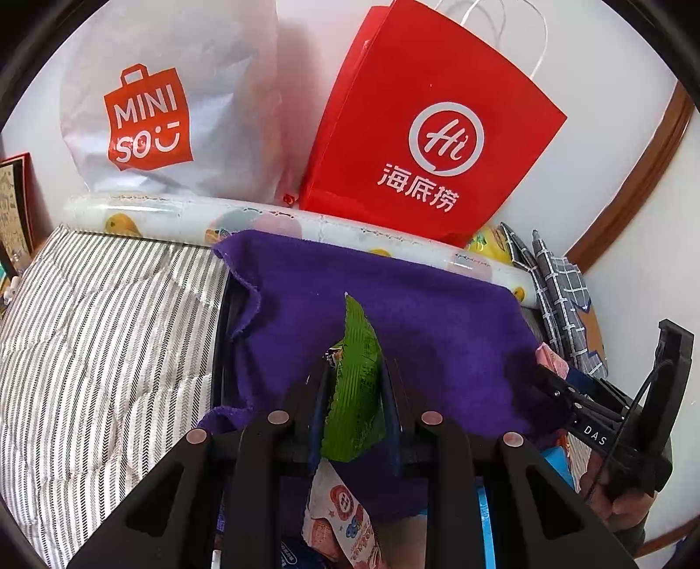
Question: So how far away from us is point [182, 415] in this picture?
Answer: 12.8 centimeters

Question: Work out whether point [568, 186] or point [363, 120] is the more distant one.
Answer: point [568, 186]

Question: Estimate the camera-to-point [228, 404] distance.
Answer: 12.0 centimeters

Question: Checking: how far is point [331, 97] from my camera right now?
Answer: 24.1 centimeters

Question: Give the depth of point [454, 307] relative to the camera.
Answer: 29.1 centimeters

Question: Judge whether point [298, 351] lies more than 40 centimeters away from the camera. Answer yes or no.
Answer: no

